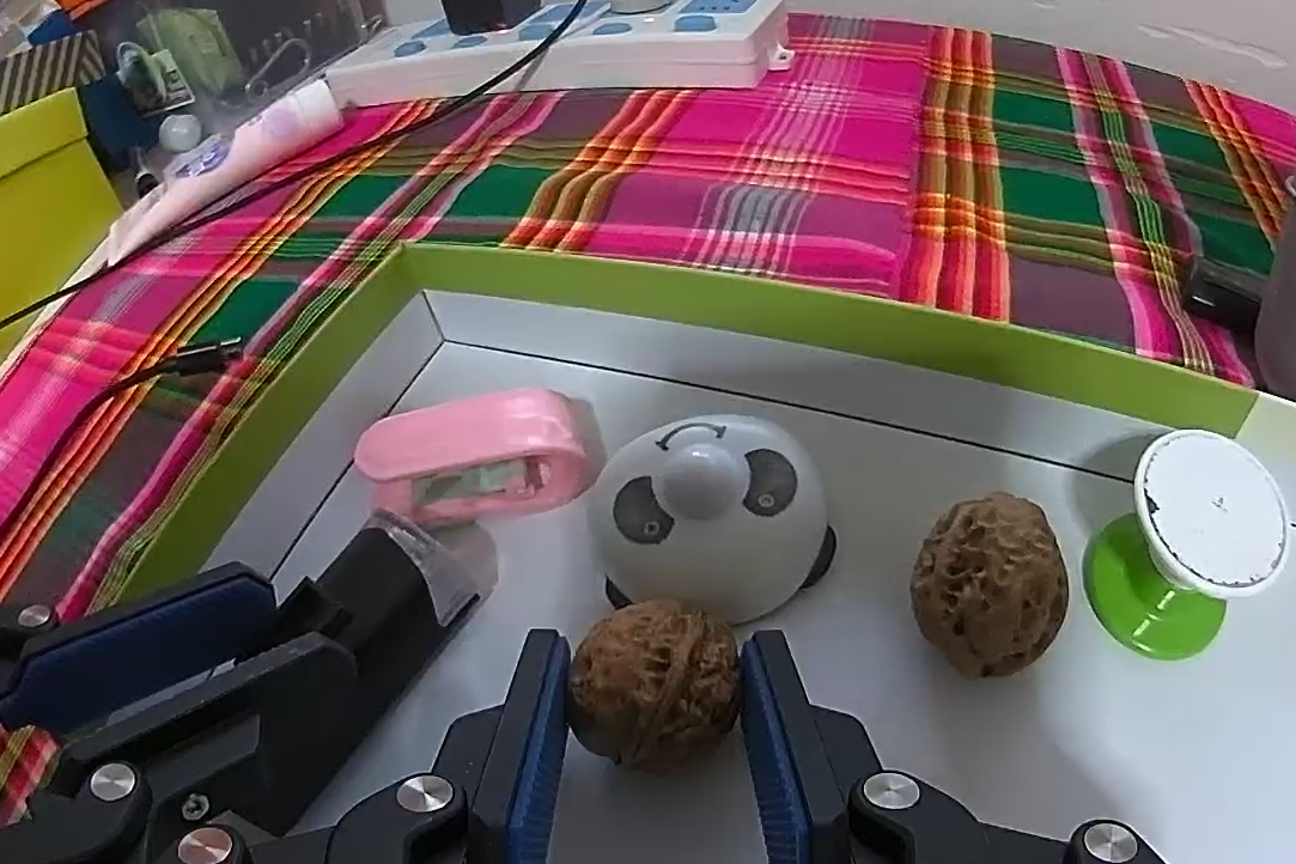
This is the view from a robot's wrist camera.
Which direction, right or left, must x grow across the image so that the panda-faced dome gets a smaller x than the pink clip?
left
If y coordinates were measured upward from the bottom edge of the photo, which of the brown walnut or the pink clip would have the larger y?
the pink clip
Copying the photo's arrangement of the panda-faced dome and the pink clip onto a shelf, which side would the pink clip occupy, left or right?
left
